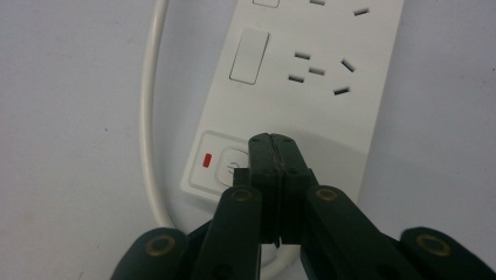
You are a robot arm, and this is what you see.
If rows were numbered upward starting from the bottom edge, which of the rocker switch at (x=249, y=55) or the red indicator at (x=207, y=160) would be in a lower-numbered row?
(A) the red indicator (B) the rocker switch
(A)
If a printer prints this photo starting from its top edge, which of the rocker switch at (x=249, y=55) or the red indicator at (x=207, y=160) gets printed first?
(A) the red indicator (B) the rocker switch
(B)
